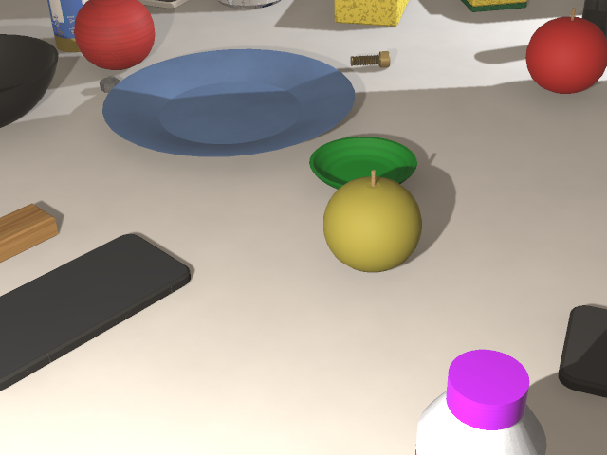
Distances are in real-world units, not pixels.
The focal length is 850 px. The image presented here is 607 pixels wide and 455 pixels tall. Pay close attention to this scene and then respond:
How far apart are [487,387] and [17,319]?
11.92 inches

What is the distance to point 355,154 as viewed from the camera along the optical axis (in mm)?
665

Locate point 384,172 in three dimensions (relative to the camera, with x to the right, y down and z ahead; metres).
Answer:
(0.061, -0.041, 0.644)

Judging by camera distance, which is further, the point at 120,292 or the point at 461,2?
the point at 461,2

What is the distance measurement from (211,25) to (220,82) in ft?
0.55

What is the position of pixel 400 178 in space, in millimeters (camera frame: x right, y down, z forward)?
(72, -36, 630)

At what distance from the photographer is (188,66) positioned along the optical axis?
2.629 ft

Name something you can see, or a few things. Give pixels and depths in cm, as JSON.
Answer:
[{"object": "plate", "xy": [229, 102], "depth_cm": 75.5}, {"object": "bolt", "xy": [372, 60], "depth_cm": 81.2}]

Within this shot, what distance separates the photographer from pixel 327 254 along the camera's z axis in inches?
22.22

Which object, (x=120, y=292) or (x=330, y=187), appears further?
(x=330, y=187)

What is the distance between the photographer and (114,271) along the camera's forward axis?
0.54 meters

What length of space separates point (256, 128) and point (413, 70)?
18.9cm

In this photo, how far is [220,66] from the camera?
805mm

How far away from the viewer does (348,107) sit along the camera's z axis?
2.326 ft

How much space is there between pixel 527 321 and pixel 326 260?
13.5cm

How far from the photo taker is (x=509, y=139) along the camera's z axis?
691mm

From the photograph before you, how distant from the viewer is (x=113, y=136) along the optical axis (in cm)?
71.4

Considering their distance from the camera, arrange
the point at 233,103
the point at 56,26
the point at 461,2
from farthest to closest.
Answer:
the point at 461,2, the point at 56,26, the point at 233,103
